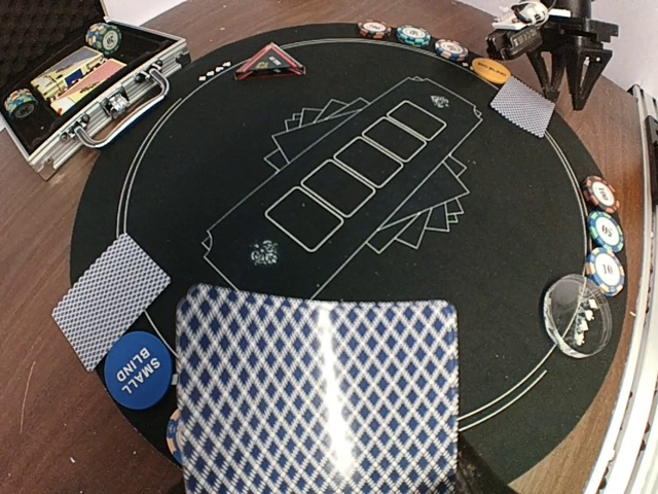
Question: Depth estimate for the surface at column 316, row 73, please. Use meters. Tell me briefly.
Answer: The surface at column 316, row 73 has a depth from the camera of 0.311 m.

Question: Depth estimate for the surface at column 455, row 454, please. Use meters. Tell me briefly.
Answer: The surface at column 455, row 454 has a depth from the camera of 0.067 m.

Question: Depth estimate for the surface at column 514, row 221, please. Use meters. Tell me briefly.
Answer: The surface at column 514, row 221 has a depth from the camera of 0.240 m.

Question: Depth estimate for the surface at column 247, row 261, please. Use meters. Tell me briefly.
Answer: The surface at column 247, row 261 has a depth from the camera of 0.216 m.

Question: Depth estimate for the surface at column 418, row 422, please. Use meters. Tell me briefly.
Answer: The surface at column 418, row 422 has a depth from the camera of 0.067 m.

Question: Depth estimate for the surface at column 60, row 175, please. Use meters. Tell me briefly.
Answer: The surface at column 60, row 175 has a depth from the camera of 0.251 m.

